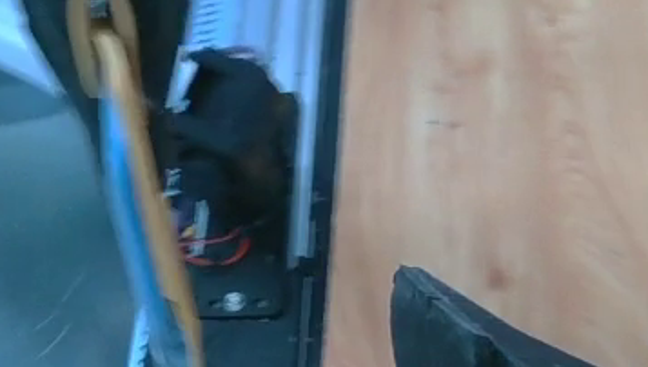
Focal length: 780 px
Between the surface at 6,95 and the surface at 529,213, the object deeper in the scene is the surface at 6,95.
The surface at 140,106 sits 8.9 inches from the camera.
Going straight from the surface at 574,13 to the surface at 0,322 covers 20.7 inches.
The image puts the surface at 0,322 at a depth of 24.4 inches.
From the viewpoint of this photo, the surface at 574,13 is 25.4 inches away.
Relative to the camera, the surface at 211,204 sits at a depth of 21.4 inches.
